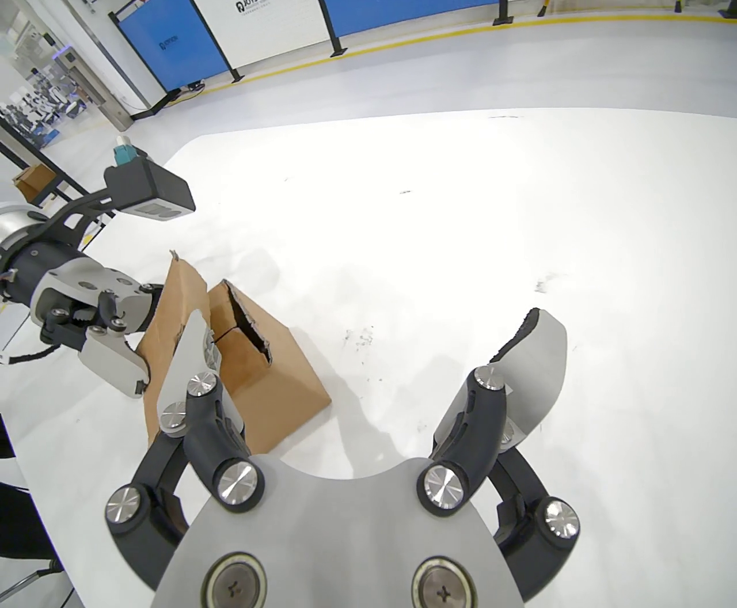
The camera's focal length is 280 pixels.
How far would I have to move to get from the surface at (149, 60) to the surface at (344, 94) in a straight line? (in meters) 2.60 metres.
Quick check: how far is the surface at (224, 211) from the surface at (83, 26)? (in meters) 4.07 metres.
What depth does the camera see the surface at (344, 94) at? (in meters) 1.93 metres.
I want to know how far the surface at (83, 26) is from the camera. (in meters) 2.48 metres.
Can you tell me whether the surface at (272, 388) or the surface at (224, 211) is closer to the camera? The surface at (272, 388).
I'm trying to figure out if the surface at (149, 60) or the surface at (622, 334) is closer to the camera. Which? The surface at (622, 334).
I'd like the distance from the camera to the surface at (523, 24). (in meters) 1.73 metres.
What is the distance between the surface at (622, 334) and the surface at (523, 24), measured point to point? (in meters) 2.59 metres.
